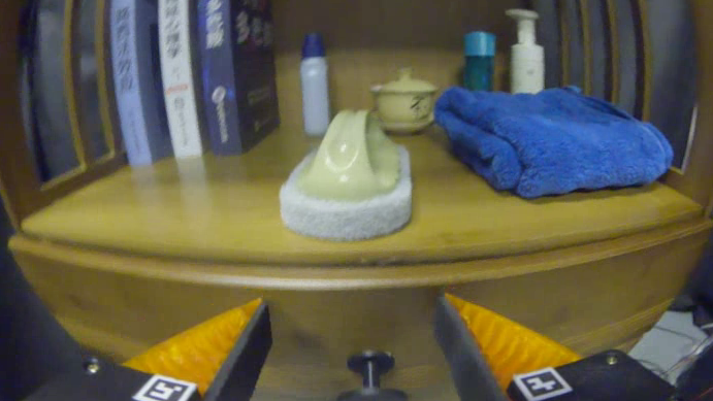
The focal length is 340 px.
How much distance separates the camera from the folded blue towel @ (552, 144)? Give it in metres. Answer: Around 0.186 metres.
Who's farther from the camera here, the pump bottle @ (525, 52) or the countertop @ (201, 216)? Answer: the pump bottle
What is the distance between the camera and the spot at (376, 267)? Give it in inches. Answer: Approximately 6.4 inches.
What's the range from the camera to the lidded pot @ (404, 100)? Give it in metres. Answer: 0.367 metres or so.
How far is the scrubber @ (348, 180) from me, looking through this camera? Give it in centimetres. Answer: 16.9 centimetres or so.
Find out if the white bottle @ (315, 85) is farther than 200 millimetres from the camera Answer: Yes.
